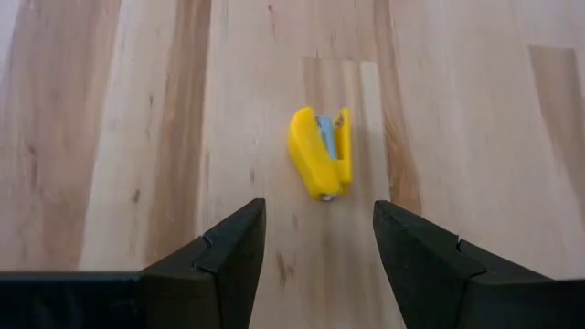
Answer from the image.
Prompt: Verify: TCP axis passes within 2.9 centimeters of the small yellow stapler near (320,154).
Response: Yes.

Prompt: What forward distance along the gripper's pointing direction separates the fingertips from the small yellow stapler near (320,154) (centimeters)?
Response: Only counting the approach direction, the small yellow stapler near (320,154) is forward of the fingertip plane by 2.5 centimeters.

